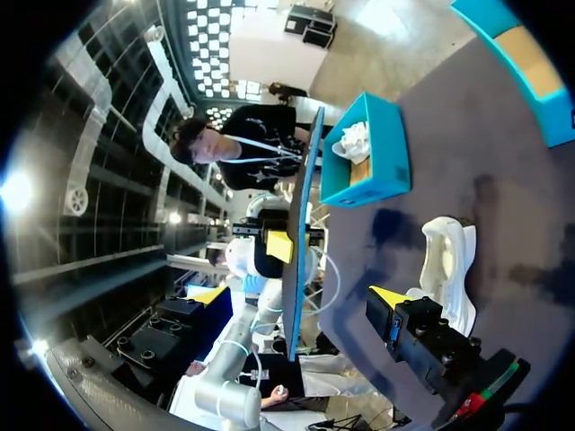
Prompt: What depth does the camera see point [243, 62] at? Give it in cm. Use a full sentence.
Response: The range from the camera to point [243, 62] is 410.3cm.

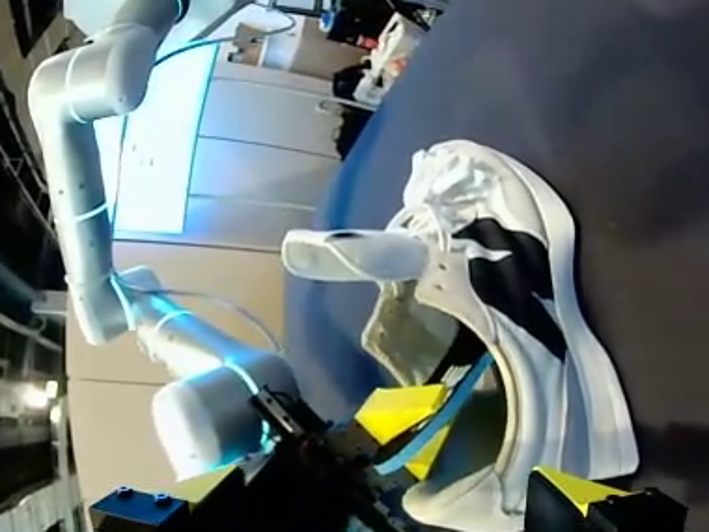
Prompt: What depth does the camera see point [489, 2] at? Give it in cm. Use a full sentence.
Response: The range from the camera to point [489, 2] is 34.1cm.

